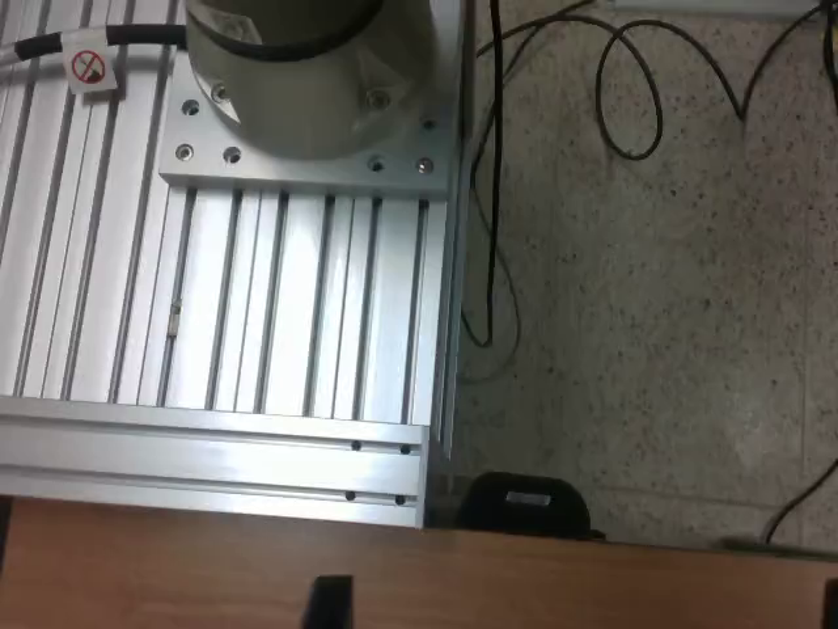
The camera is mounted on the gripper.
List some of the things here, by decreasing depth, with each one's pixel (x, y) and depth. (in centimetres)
- black cable: [483, 218], 131.8 cm
- black cable: [787, 509], 121.9 cm
- black cable: [132, 34], 50.4 cm

